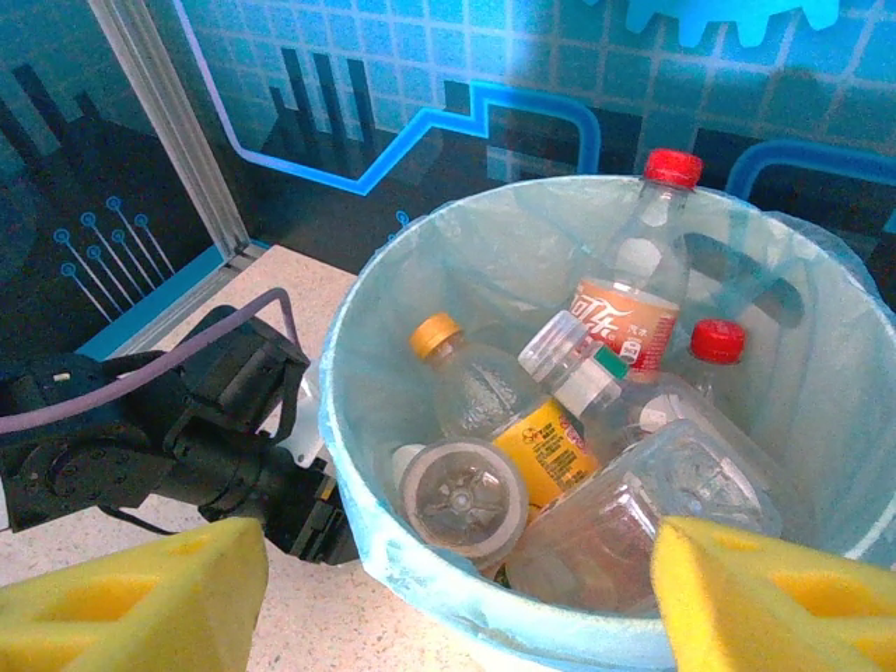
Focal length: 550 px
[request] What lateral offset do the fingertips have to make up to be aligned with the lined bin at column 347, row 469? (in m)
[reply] Around 0.043m to the left.
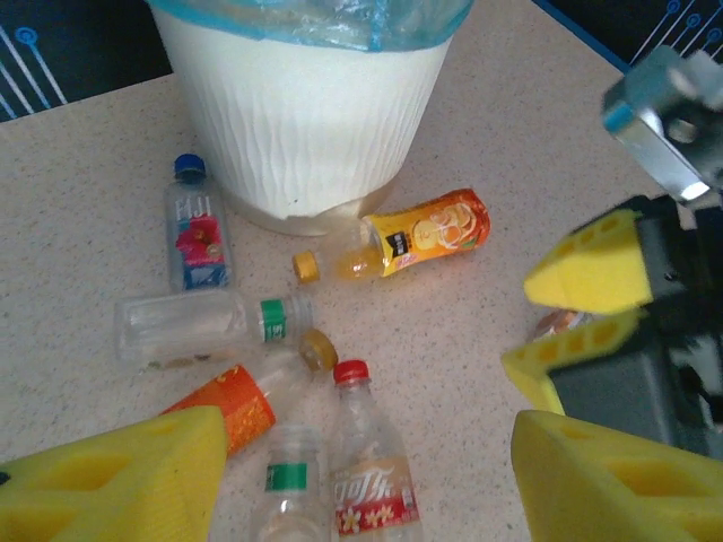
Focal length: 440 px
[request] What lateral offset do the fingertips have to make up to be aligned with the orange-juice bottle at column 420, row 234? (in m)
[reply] Around 0.050m to the right.
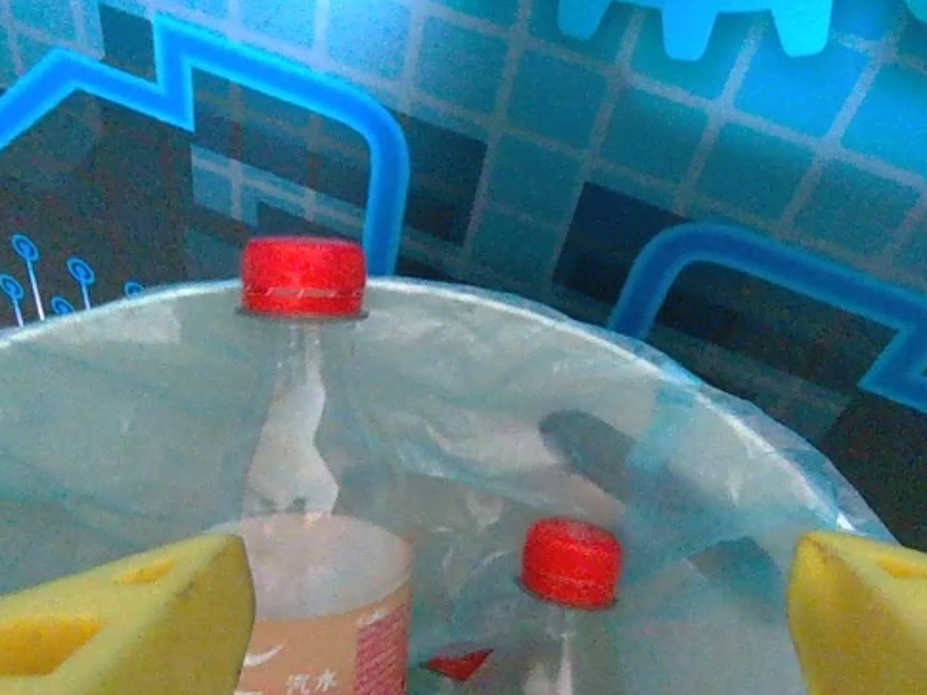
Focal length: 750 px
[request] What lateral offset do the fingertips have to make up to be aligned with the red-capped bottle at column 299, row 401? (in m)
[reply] Around 0.056m to the left.
